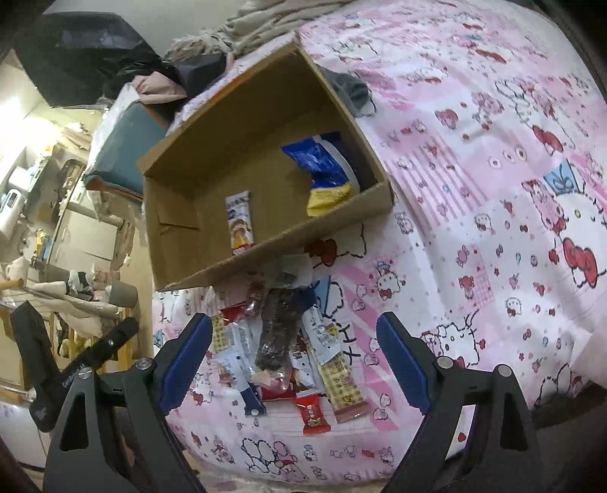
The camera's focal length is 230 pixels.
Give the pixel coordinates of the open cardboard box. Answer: (170,212)
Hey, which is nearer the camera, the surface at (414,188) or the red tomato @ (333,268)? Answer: not in view
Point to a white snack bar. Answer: (239,223)
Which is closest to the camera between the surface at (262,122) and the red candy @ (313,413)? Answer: the red candy @ (313,413)
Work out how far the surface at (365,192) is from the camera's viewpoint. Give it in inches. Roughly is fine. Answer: about 6 inches
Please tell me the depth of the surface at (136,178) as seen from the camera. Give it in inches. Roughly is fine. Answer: about 22 inches
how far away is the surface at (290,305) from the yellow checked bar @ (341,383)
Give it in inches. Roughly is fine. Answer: about 4 inches
